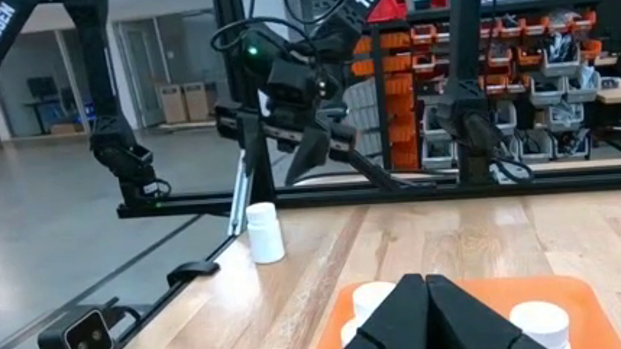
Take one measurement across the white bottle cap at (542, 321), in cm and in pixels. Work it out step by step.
Physical size: about 3.9 cm
Endpoints: (516, 306), (567, 336)
Size in the image = sqrt((567 - 516)^2 + (336 - 306)^2) = 59 px
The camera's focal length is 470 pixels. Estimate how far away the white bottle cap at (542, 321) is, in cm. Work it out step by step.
Depth = focal length * physical size / size in the image = 470 * 3.9 / 59 = 31.1 cm
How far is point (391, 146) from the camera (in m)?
2.64
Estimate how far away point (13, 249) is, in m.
3.05
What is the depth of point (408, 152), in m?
2.63
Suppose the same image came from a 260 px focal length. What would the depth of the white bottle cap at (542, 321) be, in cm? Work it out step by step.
Depth = focal length * physical size / size in the image = 260 * 3.9 / 59 = 17.2 cm
